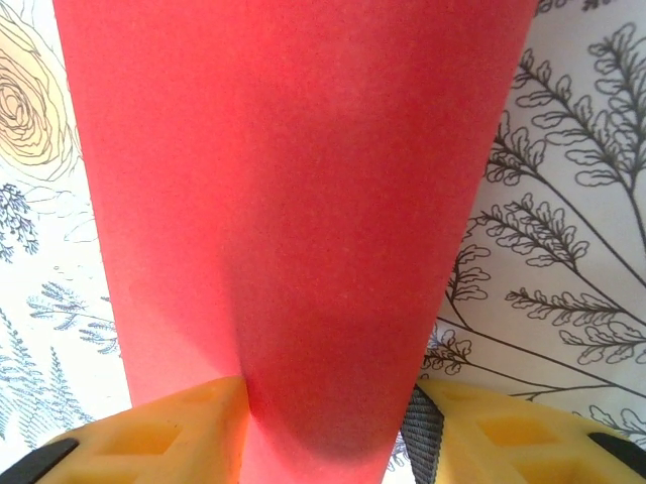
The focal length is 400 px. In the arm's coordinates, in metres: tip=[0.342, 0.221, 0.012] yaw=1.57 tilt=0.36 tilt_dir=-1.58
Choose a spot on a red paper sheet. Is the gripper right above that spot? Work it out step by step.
Red paper sheet: pixel (286, 151)
Spot straight below the gripper: (331, 391)
Error right in the image ~ -0.006 m
Error up in the image ~ 0.057 m
Image right, in the arm's axes = (cos(yaw), sin(yaw)) = (cos(1.57), sin(1.57)) = (0.001, 1.000)
Image up, in the arm's axes = (-sin(yaw), cos(yaw)) = (-1.000, 0.001)
Move = error right * image right + error up * image up = -0.006 * (0.001, 1.000) + 0.057 * (-1.000, 0.001) = (-0.057, -0.006) m
New position = tip + move = (0.342, 0.221) + (-0.057, -0.006) = (0.285, 0.215) m
Distance to move = sqrt((-0.057)**2 + (-0.006)**2) = 0.057 m
Lined up (within 0.02 m)? 0.057 >= 0.02, so no
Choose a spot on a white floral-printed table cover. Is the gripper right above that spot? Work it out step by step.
White floral-printed table cover: pixel (541, 322)
Spot straight below the gripper: (331, 391)
Error right in the image ~ 0.040 m
Error up in the image ~ 0.027 m
Image right, in the arm's axes = (cos(yaw), sin(yaw)) = (cos(1.57), sin(1.57)) = (0.001, 1.000)
Image up, in the arm's axes = (-sin(yaw), cos(yaw)) = (-1.000, 0.001)
Move = error right * image right + error up * image up = 0.040 * (0.001, 1.000) + 0.027 * (-1.000, 0.001) = (-0.027, 0.040) m
New position = tip + move = (0.342, 0.221) + (-0.027, 0.040) = (0.315, 0.261) m
Distance to move = sqrt((-0.027)**2 + 0.040**2) = 0.048 m
Lined up (within 0.02 m)? 0.048 >= 0.02, so no
